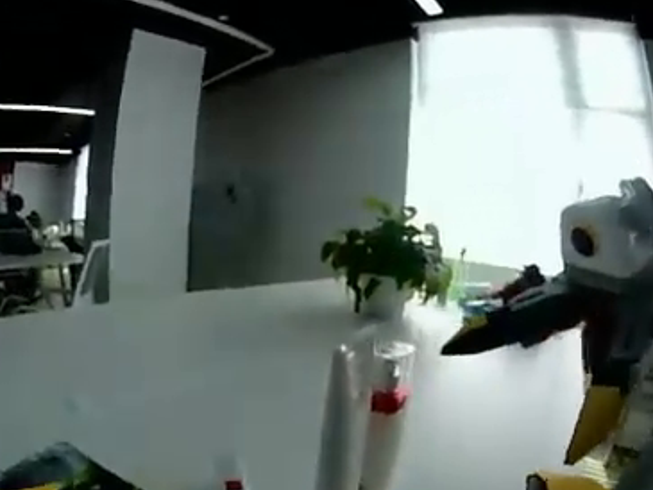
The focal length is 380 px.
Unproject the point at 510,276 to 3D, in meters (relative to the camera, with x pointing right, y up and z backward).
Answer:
(1.195, -0.161, -2.248)

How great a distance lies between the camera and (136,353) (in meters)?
0.628

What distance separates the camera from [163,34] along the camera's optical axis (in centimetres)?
259.1

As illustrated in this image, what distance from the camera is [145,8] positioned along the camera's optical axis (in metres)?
2.280

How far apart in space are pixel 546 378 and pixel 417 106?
2.368 meters

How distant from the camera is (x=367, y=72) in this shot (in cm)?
283.2

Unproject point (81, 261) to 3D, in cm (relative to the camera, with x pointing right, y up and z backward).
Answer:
(-164.2, -5.5, -217.6)

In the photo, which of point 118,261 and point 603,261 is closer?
point 603,261

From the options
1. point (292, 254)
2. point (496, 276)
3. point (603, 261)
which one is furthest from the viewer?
point (292, 254)

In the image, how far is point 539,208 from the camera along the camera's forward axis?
7.201ft

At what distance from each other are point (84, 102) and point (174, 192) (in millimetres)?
2663

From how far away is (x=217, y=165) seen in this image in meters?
3.646

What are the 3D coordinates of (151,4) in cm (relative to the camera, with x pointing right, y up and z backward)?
(-121.4, 186.0, -218.2)

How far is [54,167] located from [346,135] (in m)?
4.662

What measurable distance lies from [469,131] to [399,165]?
0.575 m

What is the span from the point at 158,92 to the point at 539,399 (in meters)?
3.088

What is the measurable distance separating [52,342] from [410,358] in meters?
0.717

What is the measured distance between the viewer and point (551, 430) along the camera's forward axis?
44.9 cm

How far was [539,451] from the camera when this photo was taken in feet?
1.291

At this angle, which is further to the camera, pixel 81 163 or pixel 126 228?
pixel 81 163

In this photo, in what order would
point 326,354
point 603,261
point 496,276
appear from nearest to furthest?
point 603,261
point 326,354
point 496,276

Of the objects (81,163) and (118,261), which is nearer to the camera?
(118,261)

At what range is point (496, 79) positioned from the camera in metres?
2.314
